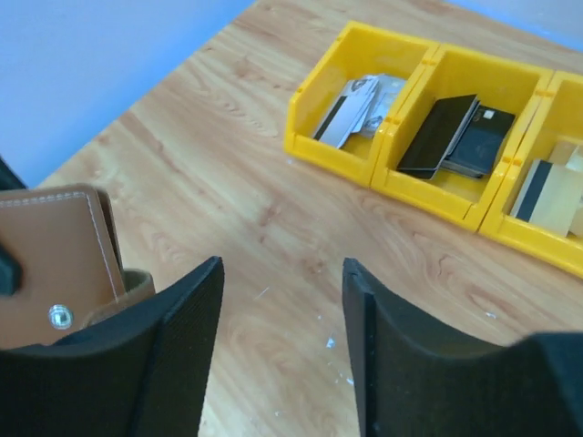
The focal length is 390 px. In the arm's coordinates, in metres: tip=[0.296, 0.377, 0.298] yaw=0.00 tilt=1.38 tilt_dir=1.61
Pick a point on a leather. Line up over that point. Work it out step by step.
Leather: at (48, 223)
Where the gripper would land: (345, 371)
Error right in the picture: about -0.083 m
Error up in the picture: about 0.012 m
Picture right, in the arm's axes = (cos(yaw), sin(yaw)) = (cos(0.00), sin(0.00)) = (1.000, 0.000)
Picture up, in the arm's axes = (-sin(yaw), cos(yaw)) = (0.000, 1.000)
Move = error right * picture right + error up * picture up = -0.083 * (1.000, 0.000) + 0.012 * (0.000, 1.000) = (-0.083, 0.012) m
Goal = tip + move = (0.296, 0.377) + (-0.083, 0.012) = (0.213, 0.389) m
Length of the move = sqrt((-0.083)^2 + 0.012^2) = 0.084 m
Lined up already (within 0.02 m)? 0.084 >= 0.02, so no
